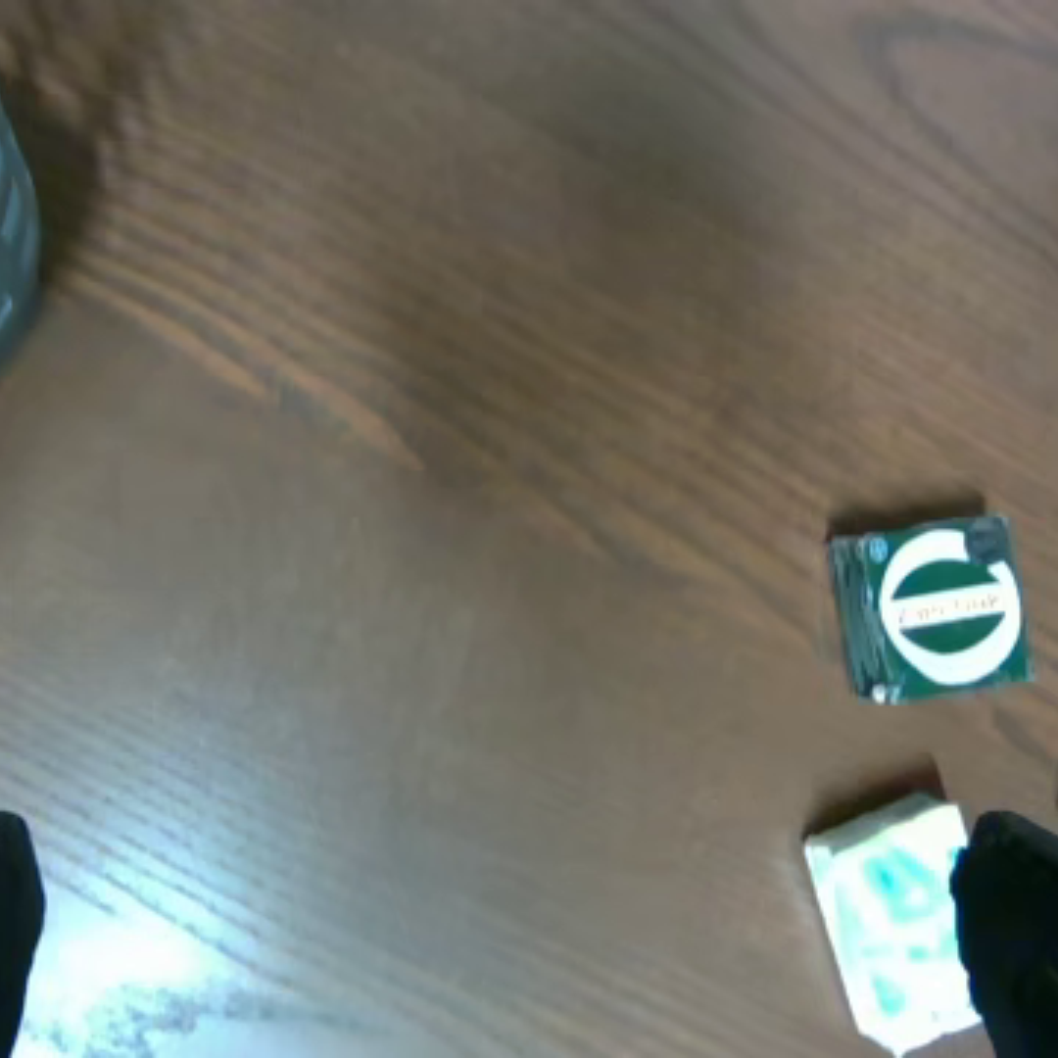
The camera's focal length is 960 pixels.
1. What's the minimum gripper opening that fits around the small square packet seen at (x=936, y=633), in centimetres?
6.6 centimetres
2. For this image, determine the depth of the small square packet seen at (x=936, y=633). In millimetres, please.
346 millimetres
